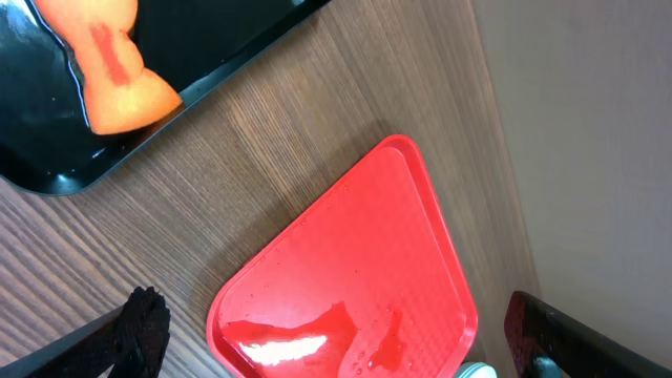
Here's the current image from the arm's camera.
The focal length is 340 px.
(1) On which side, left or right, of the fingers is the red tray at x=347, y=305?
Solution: My answer: right.
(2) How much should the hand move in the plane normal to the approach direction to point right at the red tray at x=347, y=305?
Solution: Move the gripper 1.2 cm to the right and 21.5 cm down.
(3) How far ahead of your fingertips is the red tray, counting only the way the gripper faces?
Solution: 21.9 cm ahead.
